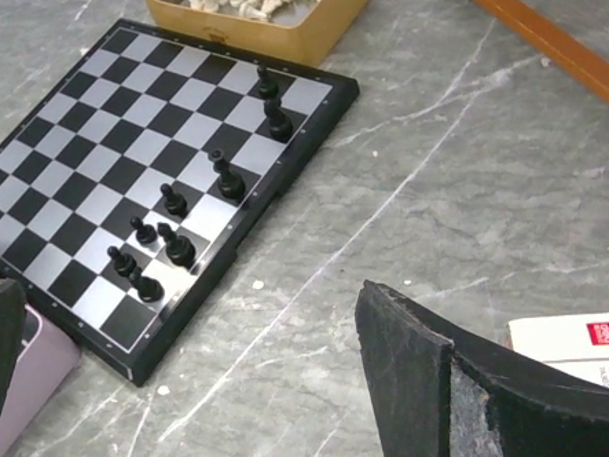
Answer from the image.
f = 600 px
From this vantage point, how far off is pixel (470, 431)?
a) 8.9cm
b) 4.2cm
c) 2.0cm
a
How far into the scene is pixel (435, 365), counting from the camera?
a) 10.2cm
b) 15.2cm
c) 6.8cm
a
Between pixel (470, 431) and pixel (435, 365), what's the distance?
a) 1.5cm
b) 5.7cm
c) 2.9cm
a
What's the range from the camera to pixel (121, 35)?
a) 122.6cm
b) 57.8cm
b
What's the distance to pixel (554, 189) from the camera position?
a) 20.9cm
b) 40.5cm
b
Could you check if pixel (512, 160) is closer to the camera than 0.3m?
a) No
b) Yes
a
